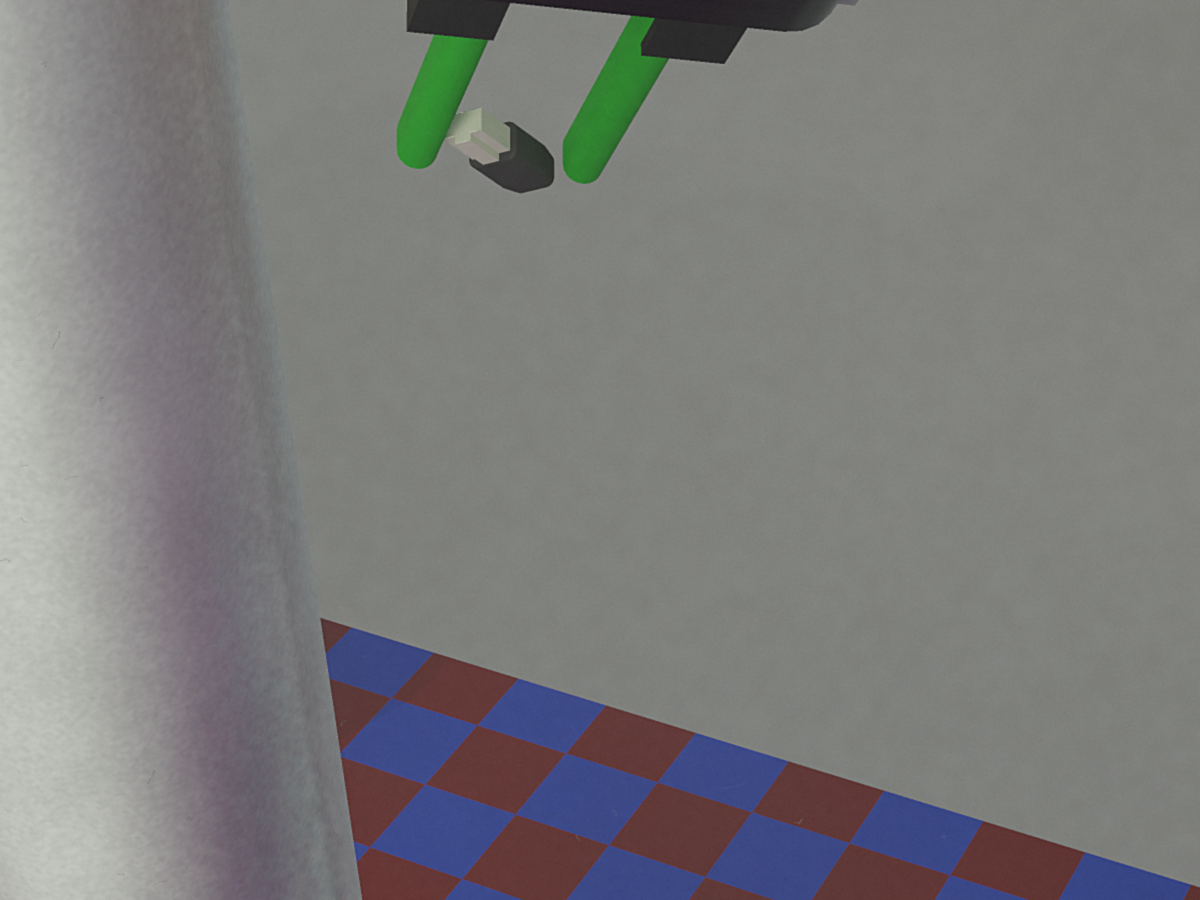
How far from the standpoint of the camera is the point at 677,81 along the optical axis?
2875 mm

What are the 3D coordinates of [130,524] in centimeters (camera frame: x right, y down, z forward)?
(-4.4, 0.7, 25.2)

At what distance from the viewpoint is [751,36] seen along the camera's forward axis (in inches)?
116.71

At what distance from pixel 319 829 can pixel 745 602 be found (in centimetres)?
179.9

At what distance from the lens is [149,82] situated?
229 millimetres

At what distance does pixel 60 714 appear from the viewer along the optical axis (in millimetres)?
264

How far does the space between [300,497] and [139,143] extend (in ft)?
0.20

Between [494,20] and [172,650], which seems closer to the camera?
[172,650]

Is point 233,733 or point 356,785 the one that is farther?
point 356,785

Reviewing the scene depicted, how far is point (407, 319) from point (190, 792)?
220.4cm

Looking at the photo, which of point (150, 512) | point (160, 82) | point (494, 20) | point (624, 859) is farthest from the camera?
point (624, 859)

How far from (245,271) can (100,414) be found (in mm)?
21

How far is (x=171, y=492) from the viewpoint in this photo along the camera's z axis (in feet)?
0.83

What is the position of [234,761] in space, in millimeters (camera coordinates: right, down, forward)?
(-38, 32, 278)

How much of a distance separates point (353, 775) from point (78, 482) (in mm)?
595

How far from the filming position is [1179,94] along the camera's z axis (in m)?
2.81

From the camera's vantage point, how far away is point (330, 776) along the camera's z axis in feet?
0.99

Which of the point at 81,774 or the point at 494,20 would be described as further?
the point at 494,20

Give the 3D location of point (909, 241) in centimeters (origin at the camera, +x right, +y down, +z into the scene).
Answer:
(29.4, -19.8, 256.4)

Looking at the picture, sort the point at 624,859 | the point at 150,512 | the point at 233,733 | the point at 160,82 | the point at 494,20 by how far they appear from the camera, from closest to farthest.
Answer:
the point at 160,82 → the point at 150,512 → the point at 233,733 → the point at 494,20 → the point at 624,859

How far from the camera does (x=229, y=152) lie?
0.24 meters

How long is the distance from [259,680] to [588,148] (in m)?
0.44

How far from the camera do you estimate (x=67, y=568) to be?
0.25 m
